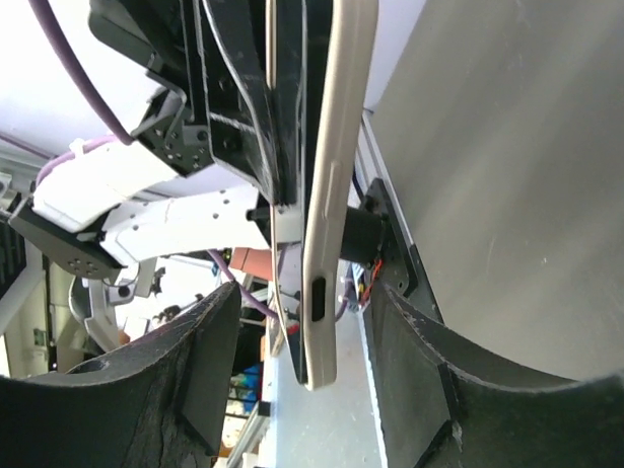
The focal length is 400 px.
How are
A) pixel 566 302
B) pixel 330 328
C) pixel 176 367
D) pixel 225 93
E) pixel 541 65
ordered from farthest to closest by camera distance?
pixel 541 65 > pixel 566 302 > pixel 225 93 > pixel 330 328 > pixel 176 367

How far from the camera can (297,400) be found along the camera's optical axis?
615mm

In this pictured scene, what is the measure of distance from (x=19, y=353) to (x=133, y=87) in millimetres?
4895

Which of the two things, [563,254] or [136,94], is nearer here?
[563,254]

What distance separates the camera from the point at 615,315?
0.194 meters

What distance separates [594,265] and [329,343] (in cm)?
16.3

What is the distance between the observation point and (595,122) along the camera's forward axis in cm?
23.3

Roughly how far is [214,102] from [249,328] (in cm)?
289.6

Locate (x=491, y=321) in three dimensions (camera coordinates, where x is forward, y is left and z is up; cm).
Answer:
(27.4, -12.5, -6.1)

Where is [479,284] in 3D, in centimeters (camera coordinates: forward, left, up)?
(29.6, -12.6, -3.8)

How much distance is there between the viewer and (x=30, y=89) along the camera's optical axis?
62.6cm

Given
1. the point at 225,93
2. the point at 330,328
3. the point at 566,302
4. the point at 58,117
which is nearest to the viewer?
the point at 330,328

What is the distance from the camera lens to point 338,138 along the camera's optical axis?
0.347ft

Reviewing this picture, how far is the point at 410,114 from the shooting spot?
1.629 feet

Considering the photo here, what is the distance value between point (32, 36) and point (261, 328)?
2.596 m

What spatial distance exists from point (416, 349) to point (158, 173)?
32.1cm

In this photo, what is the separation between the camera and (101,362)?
7.6 cm

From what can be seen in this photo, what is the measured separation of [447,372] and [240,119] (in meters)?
0.158

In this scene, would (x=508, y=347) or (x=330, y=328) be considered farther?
(x=508, y=347)

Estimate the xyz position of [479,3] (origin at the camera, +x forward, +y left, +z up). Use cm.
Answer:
(39.9, -17.0, 23.5)

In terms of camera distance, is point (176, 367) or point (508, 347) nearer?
point (176, 367)

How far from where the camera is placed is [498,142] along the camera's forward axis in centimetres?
31.5

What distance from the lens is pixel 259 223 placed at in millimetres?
408
